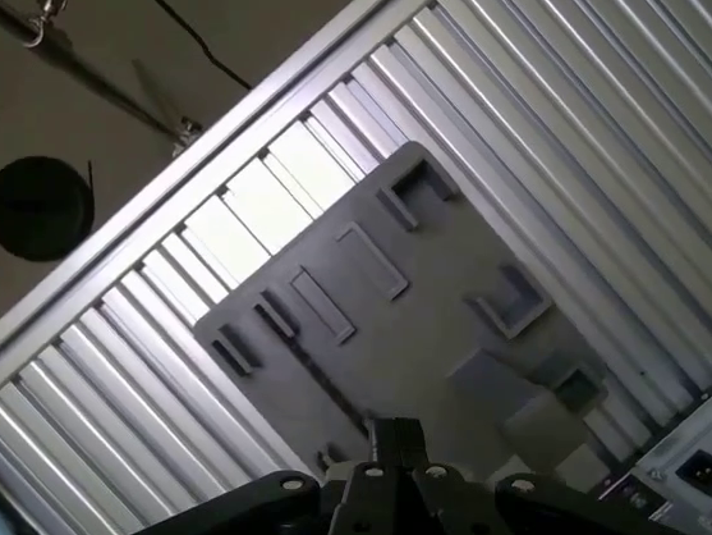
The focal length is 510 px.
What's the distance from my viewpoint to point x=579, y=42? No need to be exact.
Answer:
36 centimeters.
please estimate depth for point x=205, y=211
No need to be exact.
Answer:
35 centimeters.
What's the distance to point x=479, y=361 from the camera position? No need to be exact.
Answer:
33 centimeters.
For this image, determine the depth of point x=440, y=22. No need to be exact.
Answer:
36 centimeters.
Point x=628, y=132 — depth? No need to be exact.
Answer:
36 centimeters.
